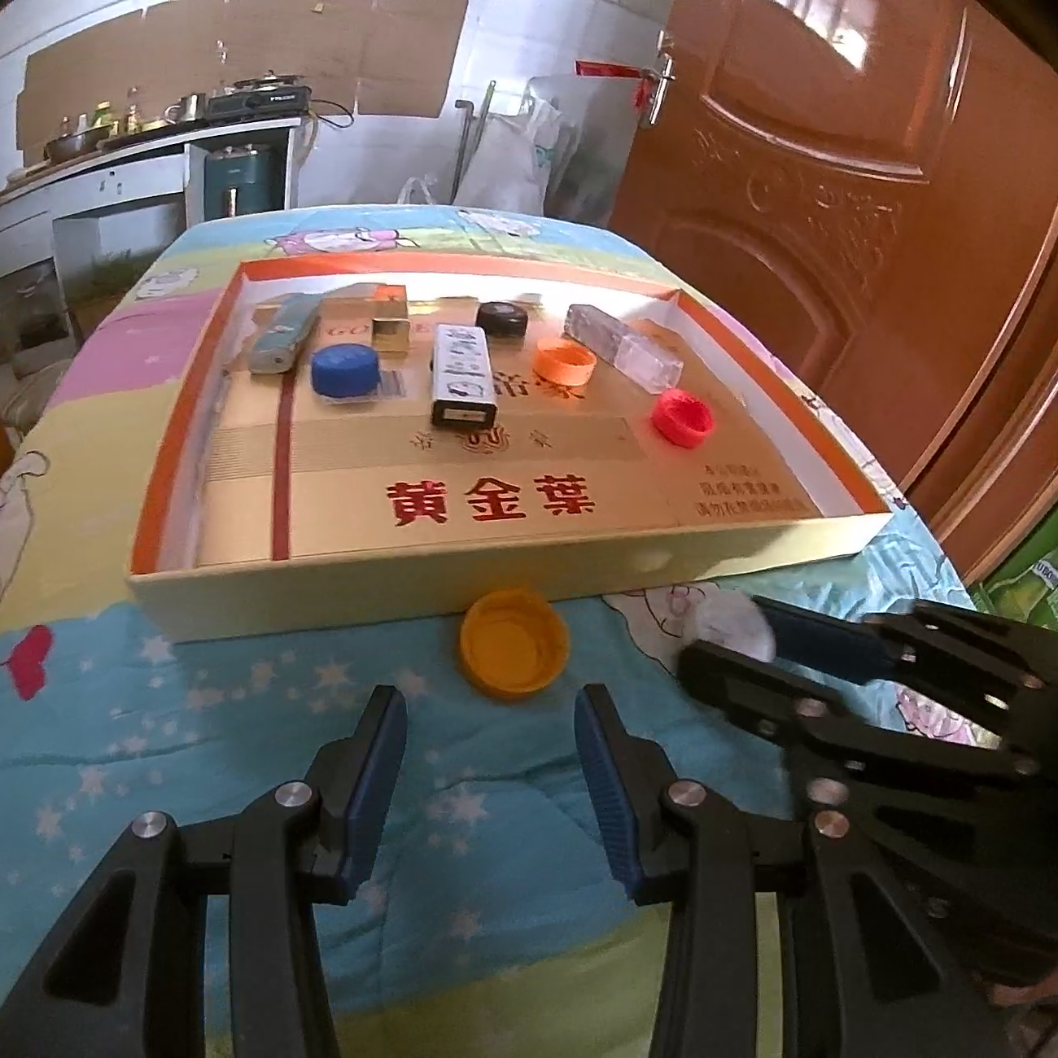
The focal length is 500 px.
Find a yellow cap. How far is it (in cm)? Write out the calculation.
Position in the image: (514, 648)
Opposite edges: (513, 589), (513, 699)
Size in the image = 699 - 589 = 110 px
True size: about 3.2 cm
Distance from the camera = focal length * true size / size in the image = 500 * 3.2 / 110 = 14.5 cm
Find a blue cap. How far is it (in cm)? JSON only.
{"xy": [338, 369], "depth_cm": 18.6}
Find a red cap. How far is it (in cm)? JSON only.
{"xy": [682, 417], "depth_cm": 22.9}
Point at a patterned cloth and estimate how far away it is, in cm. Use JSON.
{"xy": [491, 934], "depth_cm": 9.7}
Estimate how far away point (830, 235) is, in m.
0.451
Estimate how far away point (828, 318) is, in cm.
50.8
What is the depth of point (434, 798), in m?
0.116
